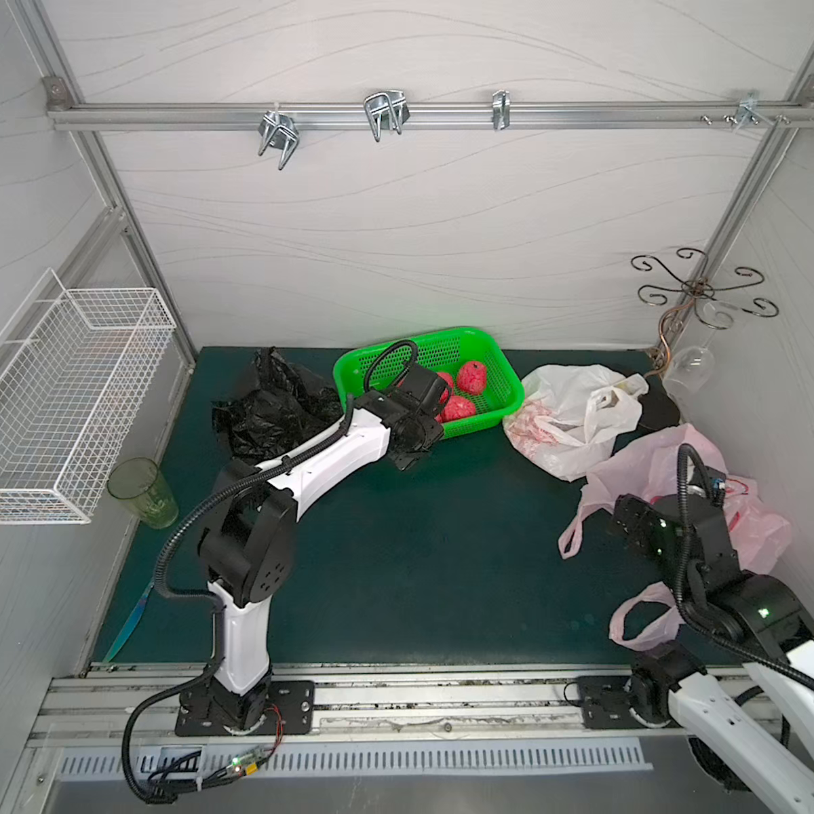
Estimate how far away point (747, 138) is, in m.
0.883
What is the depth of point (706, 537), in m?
0.524
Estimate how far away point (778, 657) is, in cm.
46.3
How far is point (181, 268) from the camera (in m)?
1.075
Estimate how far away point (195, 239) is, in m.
1.020
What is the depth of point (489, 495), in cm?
101.8
